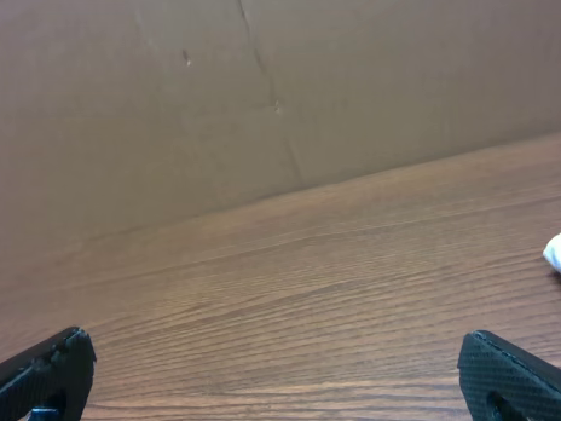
Find the depth of point x=435, y=172. 55 centimeters
For this image, determine the depth of point x=291, y=80. 56 centimeters
Tell me the distance from the camera to point x=46, y=179. 69 centimeters
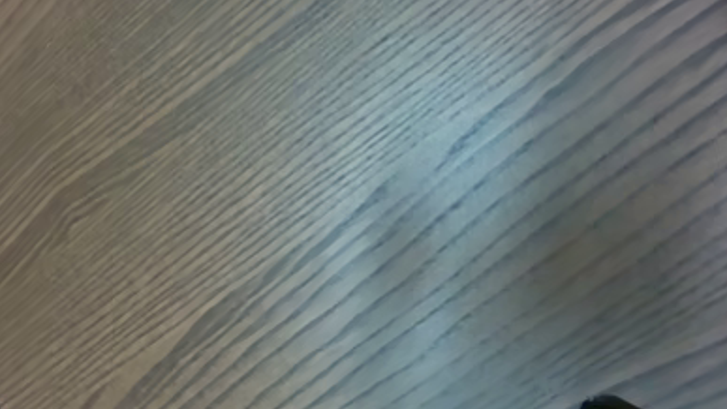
Find the depth of point x=438, y=42. 27 centimeters
For this image, determine the depth of point x=143, y=398. 31 centimeters
Tell me the distance from the camera to point x=233, y=30. 29 centimeters
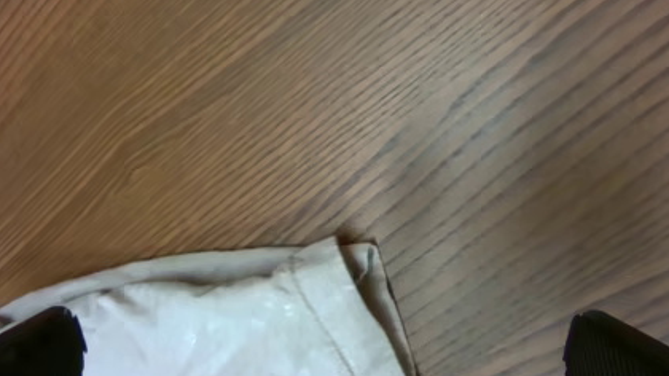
Find the depth of point x=430, y=335. 28 centimeters
For this image, determine the depth of point x=2, y=40. 36 centimeters
Tell me the distance from the camera to point x=150, y=144. 33 centimeters
